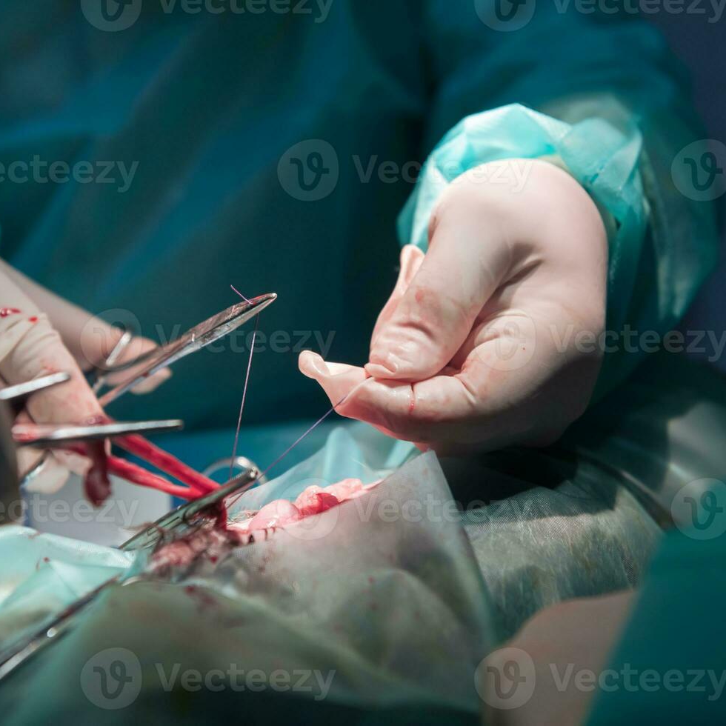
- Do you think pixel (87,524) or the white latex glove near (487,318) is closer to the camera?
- Going with the white latex glove near (487,318).
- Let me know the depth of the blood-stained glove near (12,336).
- I'd say 35.9 centimetres.
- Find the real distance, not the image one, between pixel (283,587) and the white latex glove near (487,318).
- roughly 12.5 centimetres
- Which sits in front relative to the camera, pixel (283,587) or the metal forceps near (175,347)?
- Pixel (283,587) is closer.
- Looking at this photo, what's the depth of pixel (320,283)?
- The depth is 46.4 centimetres.
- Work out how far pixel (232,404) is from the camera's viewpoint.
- I'd estimate 47.0 centimetres.
